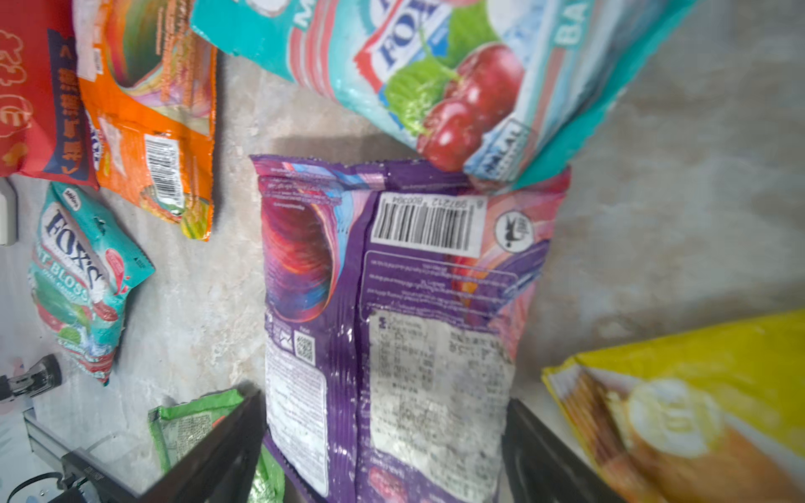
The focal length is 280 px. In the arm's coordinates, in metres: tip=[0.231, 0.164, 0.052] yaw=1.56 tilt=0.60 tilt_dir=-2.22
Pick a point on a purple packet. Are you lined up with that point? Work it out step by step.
Purple packet: at (403, 260)
Spot straight below the gripper: (420, 359)
Error right in the image ~ 0.009 m (measured in the arm's xy plane; from this camera angle, the point appears left of the landing spot)
Error up in the image ~ 0.048 m
Image right, in the arm's axes = (cos(yaw), sin(yaw)) = (cos(1.56), sin(1.56)) = (0.011, 1.000)
Image up, in the arm's axes = (-sin(yaw), cos(yaw)) = (-1.000, 0.011)
Move = error right * image right + error up * image up = 0.009 * (0.011, 1.000) + 0.048 * (-1.000, 0.011) = (-0.048, 0.010) m
Goal = tip + move = (0.231, 0.164) + (-0.048, 0.010) = (0.183, 0.174) m
Distance to move = sqrt((-0.048)**2 + 0.010**2) = 0.049 m
Lined up (within 0.02 m)? 0.049 >= 0.02, so no
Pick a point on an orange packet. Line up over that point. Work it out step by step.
Orange packet: at (146, 63)
Spot straight below the gripper: (420, 359)
Error right in the image ~ -0.130 m
Error up in the image ~ 0.132 m
Image right, in the arm's axes = (cos(yaw), sin(yaw)) = (cos(1.56), sin(1.56)) = (0.011, 1.000)
Image up, in the arm's axes = (-sin(yaw), cos(yaw)) = (-1.000, 0.011)
Move = error right * image right + error up * image up = -0.130 * (0.011, 1.000) + 0.132 * (-1.000, 0.011) = (-0.133, -0.129) m
Goal = tip + move = (0.231, 0.164) + (-0.133, -0.129) = (0.098, 0.035) m
Distance to move = sqrt((-0.133)**2 + (-0.129)**2) = 0.185 m
Lined up before the move (within 0.02 m)? 0.185 >= 0.02, so no
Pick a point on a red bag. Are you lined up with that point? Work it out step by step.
Red bag: at (46, 76)
Spot straight below the gripper: (420, 359)
Error right in the image ~ -0.248 m
Error up in the image ~ 0.147 m
Image right, in the arm's axes = (cos(yaw), sin(yaw)) = (cos(1.56), sin(1.56)) = (0.011, 1.000)
Image up, in the arm's axes = (-sin(yaw), cos(yaw)) = (-1.000, 0.011)
Move = error right * image right + error up * image up = -0.248 * (0.011, 1.000) + 0.147 * (-1.000, 0.011) = (-0.150, -0.246) m
Goal = tip + move = (0.231, 0.164) + (-0.150, -0.246) = (0.081, -0.082) m
Distance to move = sqrt((-0.150)**2 + (-0.246)**2) = 0.288 m
Lined up (within 0.02 m)? 0.288 >= 0.02, so no
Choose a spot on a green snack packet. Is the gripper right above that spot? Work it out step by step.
Green snack packet: at (180, 425)
Spot straight below the gripper: (420, 359)
Error right in the image ~ -0.192 m
Error up in the image ~ -0.093 m
Image right, in the arm's axes = (cos(yaw), sin(yaw)) = (cos(1.56), sin(1.56)) = (0.011, 1.000)
Image up, in the arm's axes = (-sin(yaw), cos(yaw)) = (-1.000, 0.011)
Move = error right * image right + error up * image up = -0.192 * (0.011, 1.000) + (-0.093) * (-1.000, 0.011) = (0.091, -0.193) m
Goal = tip + move = (0.231, 0.164) + (0.091, -0.193) = (0.322, -0.029) m
Distance to move = sqrt(0.091**2 + (-0.193)**2) = 0.213 m
Lined up (within 0.02 m)? 0.213 >= 0.02, so no
